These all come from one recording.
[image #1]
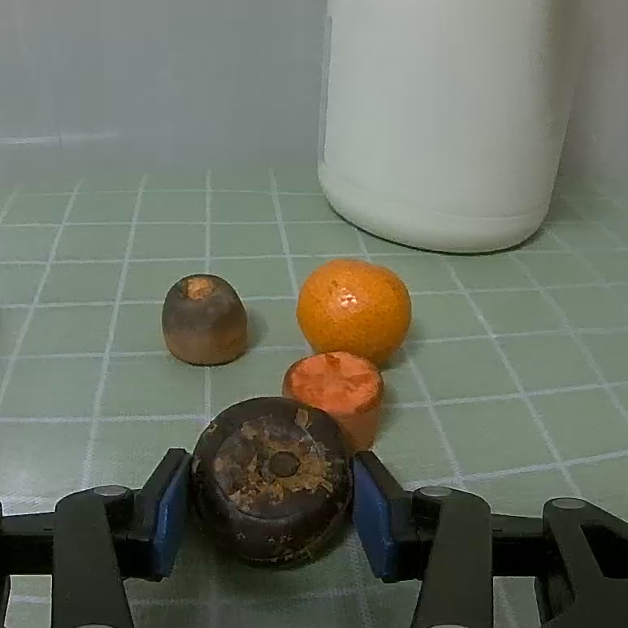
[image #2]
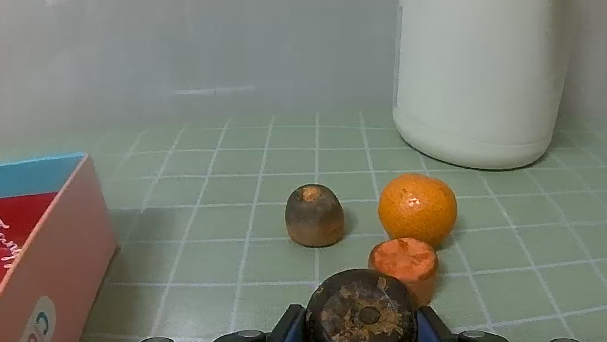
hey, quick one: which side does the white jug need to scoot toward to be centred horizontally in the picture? left
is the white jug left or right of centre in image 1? right
